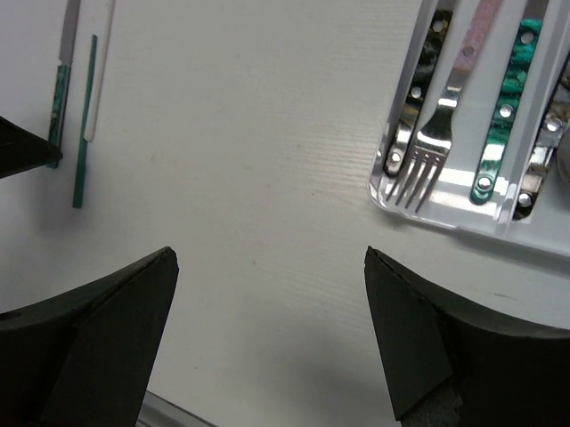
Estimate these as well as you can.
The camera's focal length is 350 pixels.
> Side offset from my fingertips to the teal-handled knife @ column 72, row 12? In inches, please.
Left 9.3in.
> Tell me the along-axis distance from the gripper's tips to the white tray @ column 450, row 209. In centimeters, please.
6.7cm.
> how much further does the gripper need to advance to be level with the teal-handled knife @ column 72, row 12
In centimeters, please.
34.5cm.
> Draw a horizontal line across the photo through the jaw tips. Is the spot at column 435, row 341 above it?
No.
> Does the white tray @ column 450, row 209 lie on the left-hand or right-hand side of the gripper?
Right.
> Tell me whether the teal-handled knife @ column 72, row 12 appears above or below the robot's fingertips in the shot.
Above.
